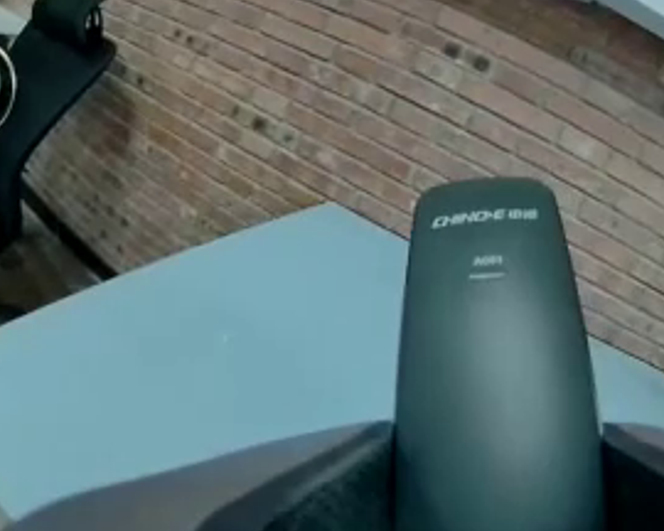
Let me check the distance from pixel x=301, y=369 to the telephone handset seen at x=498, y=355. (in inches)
about 14.6 inches
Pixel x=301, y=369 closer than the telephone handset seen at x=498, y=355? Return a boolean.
false
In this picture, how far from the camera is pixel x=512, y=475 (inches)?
about 2.6 inches
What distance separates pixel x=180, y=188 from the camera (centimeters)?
about 114.2 centimeters
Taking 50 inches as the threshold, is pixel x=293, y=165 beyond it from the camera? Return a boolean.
false
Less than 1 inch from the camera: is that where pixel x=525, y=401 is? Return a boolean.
false
